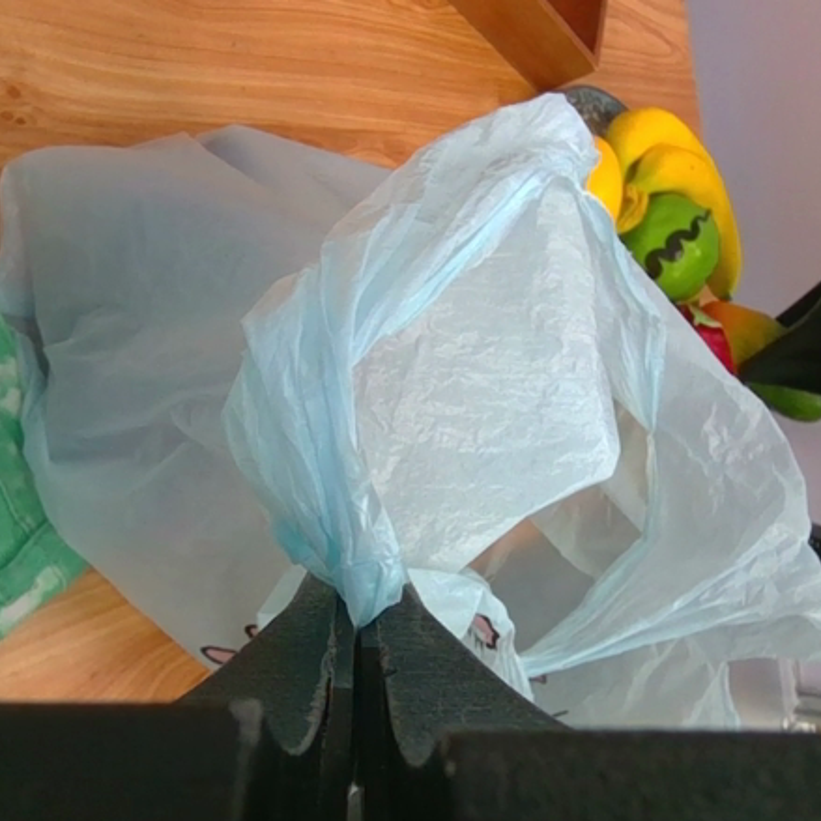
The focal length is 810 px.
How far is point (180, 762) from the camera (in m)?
0.03
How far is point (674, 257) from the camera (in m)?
0.56
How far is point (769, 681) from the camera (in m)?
0.84
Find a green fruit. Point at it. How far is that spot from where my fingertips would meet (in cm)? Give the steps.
Where the fingertips would meet: at (358, 555), depth ≈ 14.9 cm
Green fruit: at (676, 242), depth ≈ 56.4 cm
Ahead = object depth - fingertip depth = 56.4 - 14.9 = 41.5 cm
Right of the fingertips ≈ 21.9 cm
Down from the fingertips ≈ -16.8 cm
Distance = sqrt(ahead^2 + right^2 + down^2) = sqrt(41.5^2 + 21.9^2 + (-16.8)^2) = 49.8 cm
